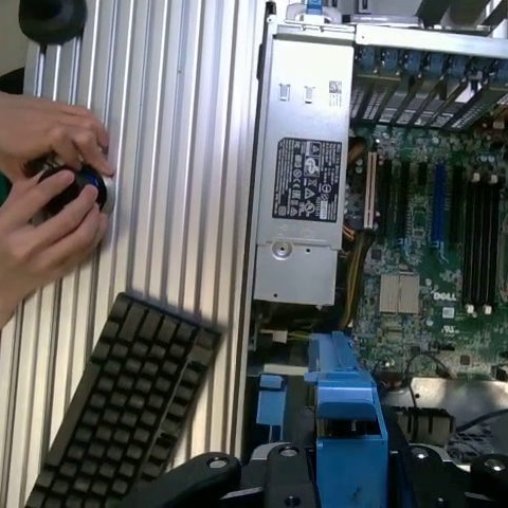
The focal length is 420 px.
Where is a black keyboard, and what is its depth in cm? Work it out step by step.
Position in the image: (132, 402)
Edge pixels: (73, 398), (176, 443)
Size in pixels = sqrt((176 - 73)^2 + (443 - 398)^2) = 112 px
True size: about 11.8 cm
Depth = focal length * true size / size in pixels = 420 * 11.8 / 112 = 44.2 cm
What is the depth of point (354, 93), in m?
0.41
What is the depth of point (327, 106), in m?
0.33
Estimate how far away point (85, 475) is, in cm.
43.2
